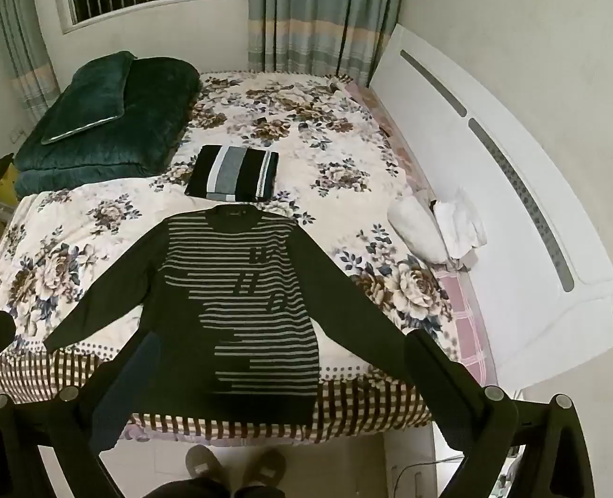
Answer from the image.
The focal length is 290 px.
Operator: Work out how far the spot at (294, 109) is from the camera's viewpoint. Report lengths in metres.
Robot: 1.239
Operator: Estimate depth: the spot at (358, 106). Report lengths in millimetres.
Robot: 1332
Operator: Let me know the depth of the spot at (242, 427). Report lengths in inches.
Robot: 22.1
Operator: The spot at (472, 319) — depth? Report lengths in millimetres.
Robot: 781
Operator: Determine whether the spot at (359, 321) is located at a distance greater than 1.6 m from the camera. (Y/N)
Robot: N
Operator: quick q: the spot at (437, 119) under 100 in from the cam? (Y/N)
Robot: Y
